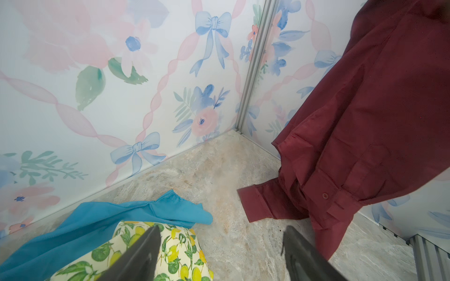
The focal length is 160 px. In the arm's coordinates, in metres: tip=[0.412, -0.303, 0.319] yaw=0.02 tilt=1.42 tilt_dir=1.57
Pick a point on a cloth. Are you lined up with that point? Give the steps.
Cloth: at (363, 143)
Going straight down, the gripper lands: below the picture
Offset right in the picture ~ 0.262 m
Offset up in the picture ~ 0.178 m
Picture right, in the arm's axes = (cos(yaw), sin(yaw)) = (cos(0.02), sin(0.02)) = (1.000, 0.020)
Picture up, in the arm's axes = (-sin(yaw), cos(yaw)) = (-0.020, 1.000)
Move = offset right * picture right + offset up * picture up = 0.262 * (1.000, 0.020) + 0.178 * (-0.020, 1.000) = (0.258, 0.183) m
Goal = tip + move = (0.412, -0.303) + (0.258, 0.183) = (0.670, -0.120) m
Distance to move = sqrt(0.258**2 + 0.183**2) = 0.316 m
Lined up (within 0.02 m)? 0.316 >= 0.02, so no
